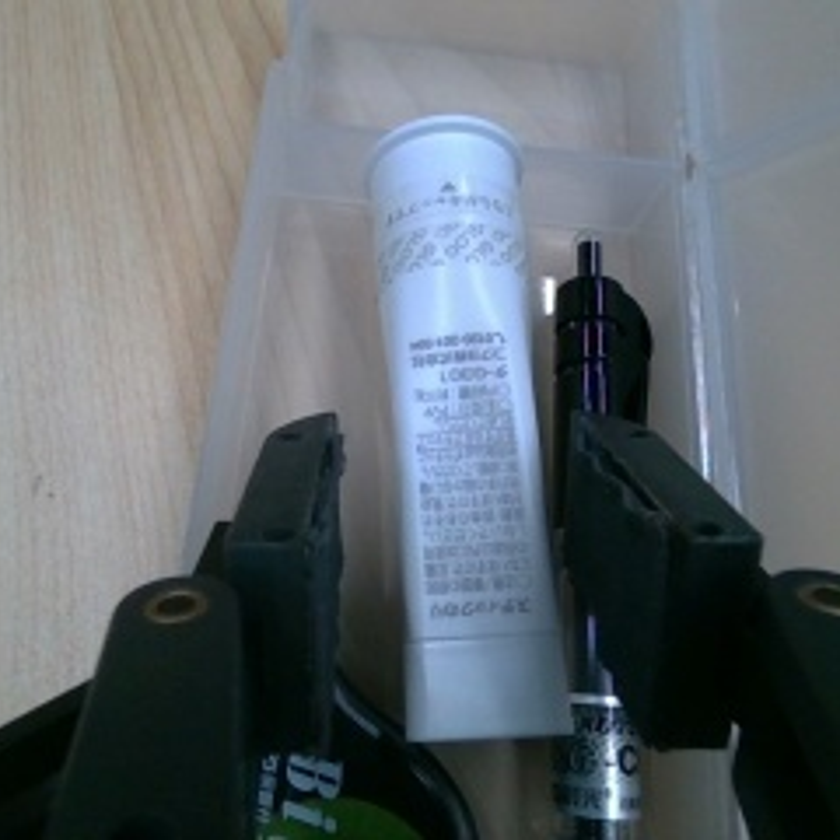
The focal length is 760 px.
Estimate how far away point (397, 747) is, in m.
0.098
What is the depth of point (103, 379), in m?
0.127
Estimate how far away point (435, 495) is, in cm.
9.2
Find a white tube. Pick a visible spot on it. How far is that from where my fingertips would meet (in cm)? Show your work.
Where the fingertips would meet: pixel (451, 464), depth ≈ 11.2 cm
White tube: pixel (488, 673), depth ≈ 9.2 cm
Forward = object depth - fingertip depth = 9.2 - 11.2 = -2.0 cm
Right of the fingertips ≈ 0.3 cm
Down from the fingertips ≈ 2.4 cm
Distance = sqrt(forward^2 + right^2 + down^2) = sqrt((-2.0)^2 + 0.3^2 + 2.4^2) = 3.1 cm
